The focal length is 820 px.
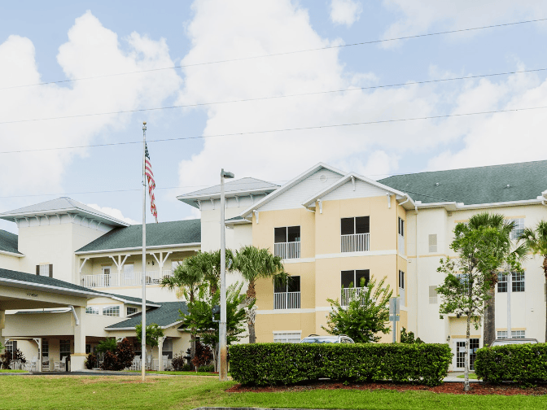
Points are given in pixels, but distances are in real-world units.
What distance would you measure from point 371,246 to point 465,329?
6.55 metres

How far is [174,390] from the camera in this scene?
25.8m

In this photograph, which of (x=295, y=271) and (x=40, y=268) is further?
(x=40, y=268)

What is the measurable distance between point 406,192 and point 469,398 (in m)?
23.3

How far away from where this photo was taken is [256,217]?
43.4 m

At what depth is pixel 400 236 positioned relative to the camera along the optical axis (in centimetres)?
4072

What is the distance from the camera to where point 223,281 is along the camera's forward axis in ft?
90.3

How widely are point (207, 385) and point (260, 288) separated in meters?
17.0

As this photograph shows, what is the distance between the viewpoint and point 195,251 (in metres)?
53.1

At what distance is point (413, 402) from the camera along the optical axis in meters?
20.9

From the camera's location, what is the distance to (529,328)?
130 feet

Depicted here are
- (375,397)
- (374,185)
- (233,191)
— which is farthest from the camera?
(233,191)

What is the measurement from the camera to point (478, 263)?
79.5 feet

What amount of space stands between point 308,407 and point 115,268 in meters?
37.3

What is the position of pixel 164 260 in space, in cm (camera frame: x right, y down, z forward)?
(-716, 368, 5405)

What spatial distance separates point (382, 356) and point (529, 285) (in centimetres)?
1856

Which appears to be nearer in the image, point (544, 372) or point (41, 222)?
point (544, 372)

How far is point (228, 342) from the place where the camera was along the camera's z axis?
40.2m

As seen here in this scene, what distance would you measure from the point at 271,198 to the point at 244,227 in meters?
3.88

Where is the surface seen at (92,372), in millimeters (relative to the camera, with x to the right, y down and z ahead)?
(-8729, 8074, 39310)

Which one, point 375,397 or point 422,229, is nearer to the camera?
point 375,397

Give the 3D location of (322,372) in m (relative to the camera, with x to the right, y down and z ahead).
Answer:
(1.43, 4.90, 24.18)

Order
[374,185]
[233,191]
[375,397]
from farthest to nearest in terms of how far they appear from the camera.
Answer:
[233,191] > [374,185] > [375,397]
